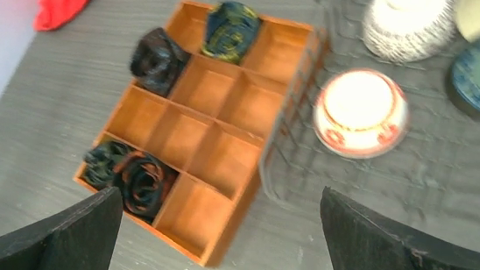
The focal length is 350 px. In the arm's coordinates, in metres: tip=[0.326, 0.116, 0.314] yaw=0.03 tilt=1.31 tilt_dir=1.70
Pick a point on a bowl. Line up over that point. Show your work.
Bowl: pixel (409, 25)
Where the gripper would land: (308, 266)
Gap right in the picture: about 0.152 m
Gap up in the picture: about 0.261 m
Picture right, in the arm's axes = (cos(yaw), sin(yaw)) = (cos(0.03), sin(0.03)) = (1.000, 0.030)
Picture up, in the arm's axes = (-sin(yaw), cos(yaw)) = (-0.030, 1.000)
Move = gap right * picture right + gap up * picture up = 0.152 * (1.000, 0.030) + 0.261 * (-0.030, 1.000) = (0.144, 0.266) m
Goal = tip + move = (0.326, 0.116) + (0.144, 0.266) = (0.470, 0.382) m
Distance to move = sqrt(0.144^2 + 0.266^2) = 0.302 m
Lined up already (within 0.02 m)? 0.302 >= 0.02, so no
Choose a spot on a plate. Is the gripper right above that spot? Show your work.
Plate: pixel (477, 84)
Where the gripper would land: (308, 266)
Gap right in the picture: about 0.201 m
Gap up in the picture: about 0.170 m
Picture right, in the arm's axes = (cos(yaw), sin(yaw)) = (cos(0.03), sin(0.03)) = (1.000, 0.030)
Picture up, in the arm's axes = (-sin(yaw), cos(yaw)) = (-0.030, 1.000)
Move = gap right * picture right + gap up * picture up = 0.201 * (1.000, 0.030) + 0.170 * (-0.030, 1.000) = (0.196, 0.176) m
Goal = tip + move = (0.326, 0.116) + (0.196, 0.176) = (0.522, 0.292) m
Distance to move = sqrt(0.196^2 + 0.176^2) = 0.263 m
Lined up (within 0.02 m)? 0.263 >= 0.02, so no
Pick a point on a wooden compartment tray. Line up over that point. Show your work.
Wooden compartment tray: pixel (208, 131)
Where the gripper would land: (308, 266)
Gap right in the picture: about -0.113 m
Gap up in the picture: about 0.177 m
Picture right, in the arm's axes = (cos(yaw), sin(yaw)) = (cos(0.03), sin(0.03)) = (1.000, 0.030)
Picture up, in the arm's axes = (-sin(yaw), cos(yaw)) = (-0.030, 1.000)
Move = gap right * picture right + gap up * picture up = -0.113 * (1.000, 0.030) + 0.177 * (-0.030, 1.000) = (-0.118, 0.174) m
Goal = tip + move = (0.326, 0.116) + (-0.118, 0.174) = (0.208, 0.290) m
Distance to move = sqrt((-0.118)^2 + 0.174^2) = 0.210 m
Lined up already (within 0.02 m)? 0.210 >= 0.02, so no
